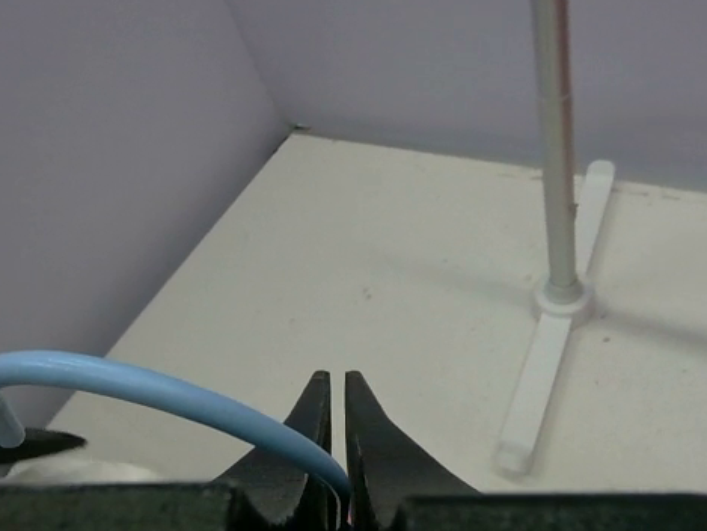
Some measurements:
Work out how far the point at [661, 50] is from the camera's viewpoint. 58.4 centimeters
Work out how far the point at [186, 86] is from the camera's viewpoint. 85.4 centimeters
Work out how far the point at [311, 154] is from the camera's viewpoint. 92.3 centimeters
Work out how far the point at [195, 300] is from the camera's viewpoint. 79.3 centimeters
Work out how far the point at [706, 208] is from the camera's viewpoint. 62.3 centimeters
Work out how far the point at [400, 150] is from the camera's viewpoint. 85.6 centimeters
